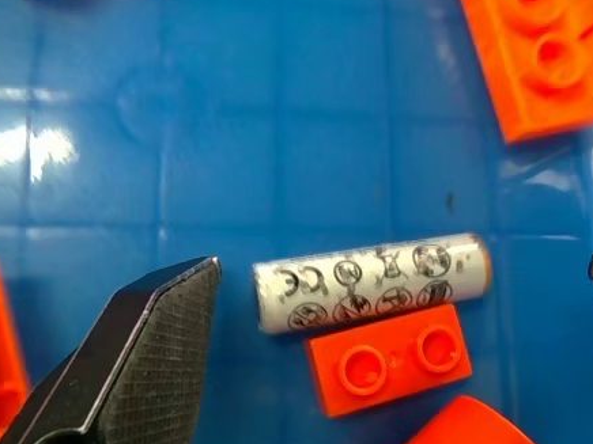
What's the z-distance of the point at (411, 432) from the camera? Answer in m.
0.113 meters
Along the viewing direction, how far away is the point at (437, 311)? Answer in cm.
11.2 centimeters
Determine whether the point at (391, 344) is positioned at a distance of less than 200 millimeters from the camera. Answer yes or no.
yes
